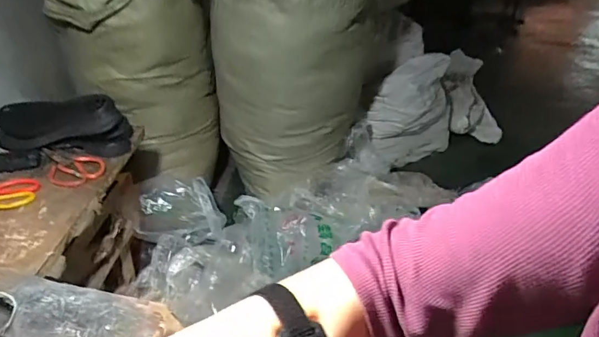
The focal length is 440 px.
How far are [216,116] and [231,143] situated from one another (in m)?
0.120

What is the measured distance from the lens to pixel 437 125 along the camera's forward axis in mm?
2012

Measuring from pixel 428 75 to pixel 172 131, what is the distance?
1096 mm

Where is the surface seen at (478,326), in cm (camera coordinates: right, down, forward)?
(11.4, 10.1, 28.0)

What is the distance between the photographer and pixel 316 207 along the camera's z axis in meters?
1.482

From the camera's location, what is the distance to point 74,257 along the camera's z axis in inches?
34.24

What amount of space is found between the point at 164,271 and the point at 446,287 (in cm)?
108.9

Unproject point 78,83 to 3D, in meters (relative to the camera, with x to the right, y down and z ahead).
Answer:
(-0.701, -0.268, 1.370)

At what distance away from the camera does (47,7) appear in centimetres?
118.6

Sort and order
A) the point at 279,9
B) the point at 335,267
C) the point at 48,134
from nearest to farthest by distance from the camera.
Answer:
the point at 335,267 → the point at 48,134 → the point at 279,9

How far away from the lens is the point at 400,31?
1.729 meters

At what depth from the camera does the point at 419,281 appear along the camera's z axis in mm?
296

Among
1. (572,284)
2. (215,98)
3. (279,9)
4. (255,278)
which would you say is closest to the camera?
(572,284)

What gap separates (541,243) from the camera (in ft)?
0.793

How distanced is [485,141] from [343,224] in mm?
1144

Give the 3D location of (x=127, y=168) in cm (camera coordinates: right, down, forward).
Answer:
(-59.8, 0.0, 150.2)

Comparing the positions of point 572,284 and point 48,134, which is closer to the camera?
point 572,284

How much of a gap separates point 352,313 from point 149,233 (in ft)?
3.615

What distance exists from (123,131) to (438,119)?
1.412 m

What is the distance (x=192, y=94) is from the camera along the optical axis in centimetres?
144.0

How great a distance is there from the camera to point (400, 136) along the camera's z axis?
1898 millimetres

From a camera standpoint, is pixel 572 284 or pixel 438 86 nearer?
pixel 572 284

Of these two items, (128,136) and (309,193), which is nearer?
(128,136)
